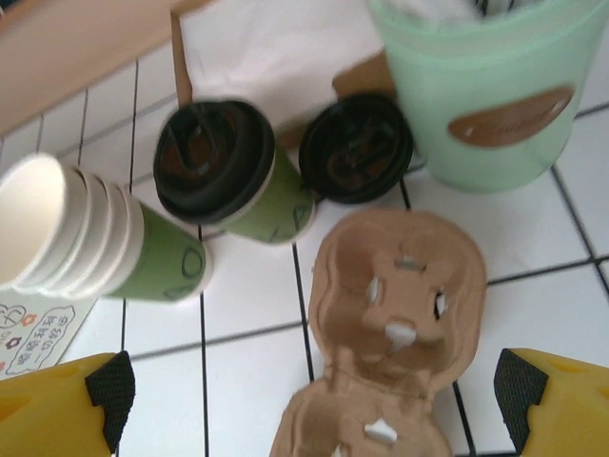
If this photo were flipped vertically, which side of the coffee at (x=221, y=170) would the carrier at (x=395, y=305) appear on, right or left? right
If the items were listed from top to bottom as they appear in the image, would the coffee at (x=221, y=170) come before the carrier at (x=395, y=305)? yes
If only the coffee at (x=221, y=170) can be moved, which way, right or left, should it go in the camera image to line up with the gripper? right
